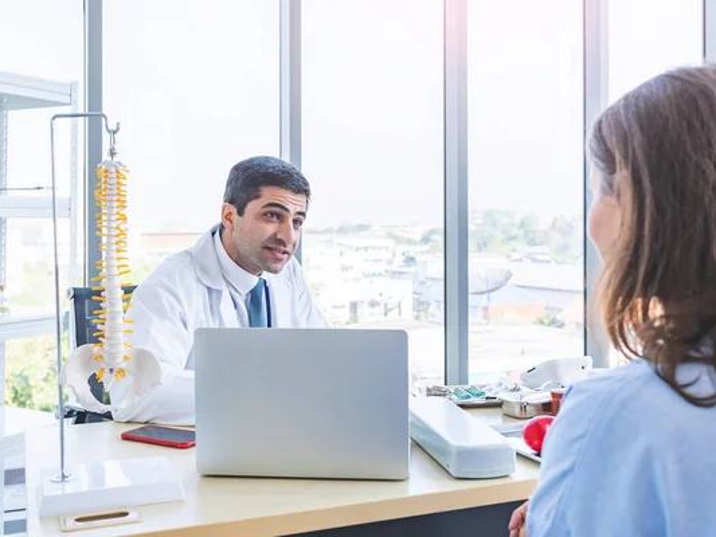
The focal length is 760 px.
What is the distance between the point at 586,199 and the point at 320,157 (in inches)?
49.5

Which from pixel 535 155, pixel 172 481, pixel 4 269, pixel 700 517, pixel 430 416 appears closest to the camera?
pixel 700 517

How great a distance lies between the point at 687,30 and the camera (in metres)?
3.66

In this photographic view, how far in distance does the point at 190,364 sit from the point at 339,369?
0.93 meters

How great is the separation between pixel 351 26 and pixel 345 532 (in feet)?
7.48

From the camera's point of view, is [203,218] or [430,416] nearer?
[430,416]

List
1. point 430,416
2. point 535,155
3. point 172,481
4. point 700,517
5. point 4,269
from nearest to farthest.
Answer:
1. point 700,517
2. point 172,481
3. point 430,416
4. point 4,269
5. point 535,155

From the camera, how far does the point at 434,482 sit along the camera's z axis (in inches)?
50.6

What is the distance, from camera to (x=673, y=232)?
754mm

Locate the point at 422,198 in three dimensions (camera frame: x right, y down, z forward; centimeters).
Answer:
(27, -30, 318)

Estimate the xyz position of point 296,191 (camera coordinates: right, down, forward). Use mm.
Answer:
(-182, -228, 2239)

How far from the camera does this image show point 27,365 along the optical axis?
8.70 ft

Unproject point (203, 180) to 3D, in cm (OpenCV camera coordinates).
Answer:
(-58, -33, 285)

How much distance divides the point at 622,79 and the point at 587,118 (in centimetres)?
26

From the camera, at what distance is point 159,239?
9.15 ft

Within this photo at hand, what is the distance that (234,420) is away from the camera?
129 cm

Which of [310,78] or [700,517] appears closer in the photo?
[700,517]

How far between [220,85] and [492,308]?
4.81ft

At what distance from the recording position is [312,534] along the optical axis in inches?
50.5

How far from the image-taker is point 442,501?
1.24 m

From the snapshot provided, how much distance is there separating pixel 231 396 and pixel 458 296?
2.04 meters

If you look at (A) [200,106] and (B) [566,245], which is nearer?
(A) [200,106]

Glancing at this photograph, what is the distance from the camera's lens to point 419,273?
3.21m
